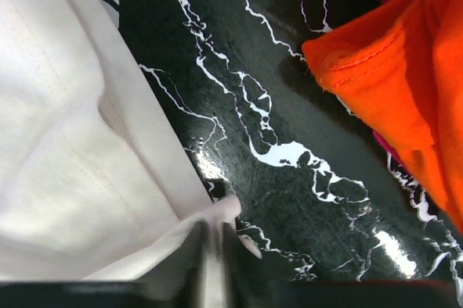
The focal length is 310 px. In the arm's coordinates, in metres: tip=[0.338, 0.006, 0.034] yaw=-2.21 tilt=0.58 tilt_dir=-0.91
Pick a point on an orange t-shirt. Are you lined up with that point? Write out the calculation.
Orange t-shirt: pixel (392, 62)
Where the gripper would land: (210, 226)
Offset right in the image ≈ 0.076 m
Offset up in the image ≈ 0.076 m
Image right, in the arm's axes = (cos(yaw), sin(yaw)) = (cos(-2.21), sin(-2.21)) = (-0.597, -0.803)
Image up, in the arm's axes = (-sin(yaw), cos(yaw)) = (0.803, -0.597)
Move = offset right × image right + offset up × image up = 0.076 × (-0.597, -0.803) + 0.076 × (0.803, -0.597) = (0.016, -0.106) m
Target = tip + move = (0.338, 0.006) + (0.016, -0.106) = (0.354, -0.100) m
Distance to move = √(0.016² + (-0.106)²) = 0.107 m
Lined up (within 0.02 m)? 0.107 ≥ 0.02, so no
